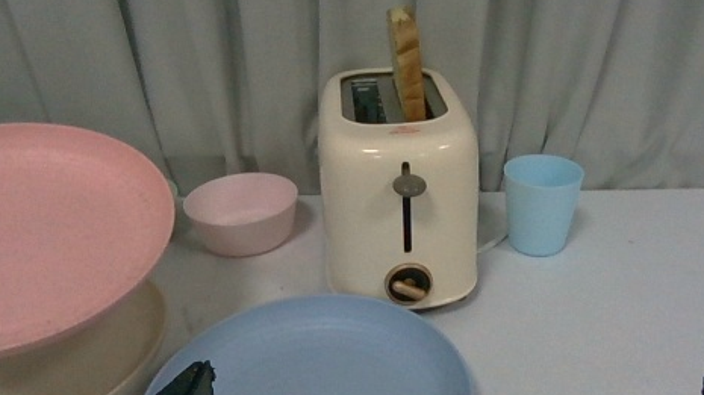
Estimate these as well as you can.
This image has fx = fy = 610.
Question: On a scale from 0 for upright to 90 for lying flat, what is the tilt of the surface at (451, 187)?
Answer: ~7°.

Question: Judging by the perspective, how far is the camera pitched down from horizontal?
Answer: ~27°.

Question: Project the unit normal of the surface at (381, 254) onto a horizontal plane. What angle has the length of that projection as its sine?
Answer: ~86°.

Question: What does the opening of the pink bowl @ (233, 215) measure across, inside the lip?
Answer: ~108 mm.

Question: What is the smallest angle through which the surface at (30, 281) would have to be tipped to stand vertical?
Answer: ~75°.

